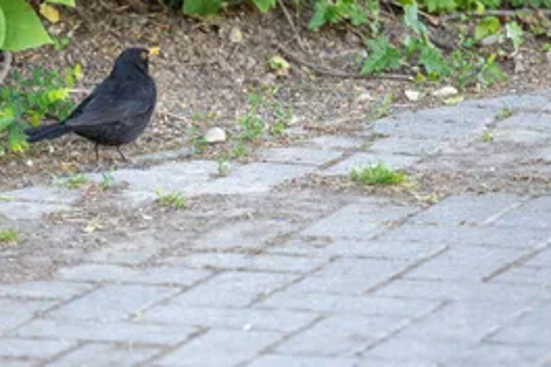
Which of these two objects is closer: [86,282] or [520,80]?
[86,282]

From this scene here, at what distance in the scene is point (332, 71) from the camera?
14.8 metres

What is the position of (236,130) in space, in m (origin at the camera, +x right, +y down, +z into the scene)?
(-0.15, -0.21, 13.34)

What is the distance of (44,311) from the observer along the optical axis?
9.25 metres

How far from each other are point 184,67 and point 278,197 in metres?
3.37

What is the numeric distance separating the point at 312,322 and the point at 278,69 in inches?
232

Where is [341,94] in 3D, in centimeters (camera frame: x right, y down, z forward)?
(28, -37, 1434)

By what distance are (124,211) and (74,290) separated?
1.62m

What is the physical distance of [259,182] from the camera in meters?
11.8

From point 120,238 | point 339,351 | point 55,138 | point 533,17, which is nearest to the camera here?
point 339,351

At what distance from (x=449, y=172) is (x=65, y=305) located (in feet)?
9.43

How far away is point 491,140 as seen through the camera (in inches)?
502

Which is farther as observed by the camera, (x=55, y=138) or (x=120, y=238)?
(x=55, y=138)

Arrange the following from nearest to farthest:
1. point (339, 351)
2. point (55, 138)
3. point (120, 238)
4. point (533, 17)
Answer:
point (339, 351)
point (120, 238)
point (55, 138)
point (533, 17)

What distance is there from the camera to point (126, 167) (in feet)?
40.5

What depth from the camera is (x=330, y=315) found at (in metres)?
9.08

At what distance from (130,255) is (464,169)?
2.07m

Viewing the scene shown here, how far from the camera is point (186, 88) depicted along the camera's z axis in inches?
567

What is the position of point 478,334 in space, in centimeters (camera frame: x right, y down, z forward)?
(52, 38, 872)

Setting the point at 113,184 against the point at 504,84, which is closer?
the point at 113,184

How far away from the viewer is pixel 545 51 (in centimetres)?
1550

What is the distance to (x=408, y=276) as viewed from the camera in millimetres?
9695

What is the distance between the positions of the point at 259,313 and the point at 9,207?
7.80 feet
